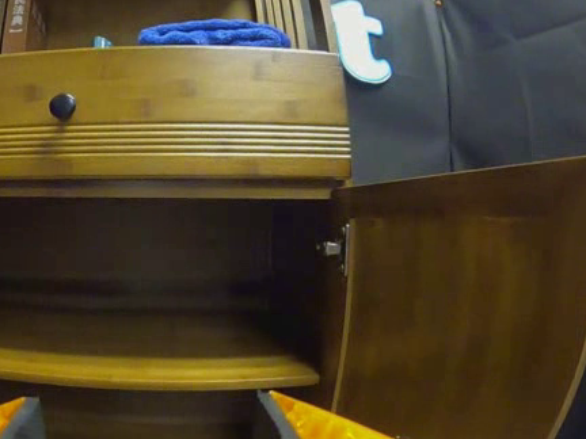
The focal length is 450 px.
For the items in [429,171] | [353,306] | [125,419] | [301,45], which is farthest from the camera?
[429,171]

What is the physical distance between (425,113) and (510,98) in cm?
28.6

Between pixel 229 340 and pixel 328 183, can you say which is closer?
pixel 328 183

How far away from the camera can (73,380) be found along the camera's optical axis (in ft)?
1.300

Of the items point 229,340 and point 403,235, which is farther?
point 229,340

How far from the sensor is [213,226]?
84.3cm

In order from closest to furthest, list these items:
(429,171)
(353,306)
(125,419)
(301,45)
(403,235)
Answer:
1. (403,235)
2. (353,306)
3. (301,45)
4. (125,419)
5. (429,171)

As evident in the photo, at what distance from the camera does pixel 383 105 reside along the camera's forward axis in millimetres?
1205

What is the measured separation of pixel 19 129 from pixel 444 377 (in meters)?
0.441

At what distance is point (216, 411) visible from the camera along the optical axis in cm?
85.5

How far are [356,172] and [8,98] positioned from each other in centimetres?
92.7

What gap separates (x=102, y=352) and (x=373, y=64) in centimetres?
109.6

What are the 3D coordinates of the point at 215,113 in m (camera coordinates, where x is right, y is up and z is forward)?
(-0.072, 0.116, 0.405)

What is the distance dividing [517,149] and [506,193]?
98.3 centimetres

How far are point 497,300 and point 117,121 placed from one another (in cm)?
35.9

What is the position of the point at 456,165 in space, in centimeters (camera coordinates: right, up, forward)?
(52.5, 17.7, 130.3)

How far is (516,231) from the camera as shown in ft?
0.794

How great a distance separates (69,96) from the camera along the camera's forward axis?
0.348 metres

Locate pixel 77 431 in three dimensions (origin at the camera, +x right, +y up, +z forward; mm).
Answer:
(-394, -503, 711)

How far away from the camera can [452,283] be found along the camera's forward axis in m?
0.300

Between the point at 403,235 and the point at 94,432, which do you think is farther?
the point at 94,432

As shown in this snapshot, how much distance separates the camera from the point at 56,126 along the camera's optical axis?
1.171 feet

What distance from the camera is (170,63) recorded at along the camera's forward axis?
1.299 feet
